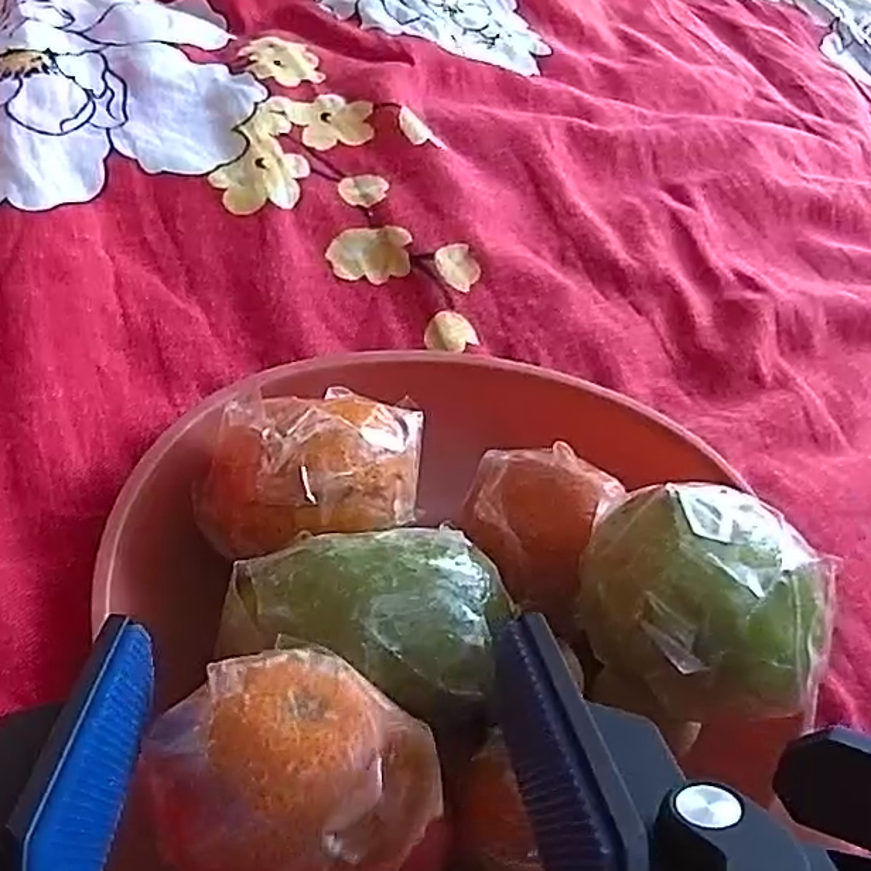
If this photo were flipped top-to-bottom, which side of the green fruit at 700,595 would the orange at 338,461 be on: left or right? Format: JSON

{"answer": "left"}

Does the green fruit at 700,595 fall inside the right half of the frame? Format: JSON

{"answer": "yes"}

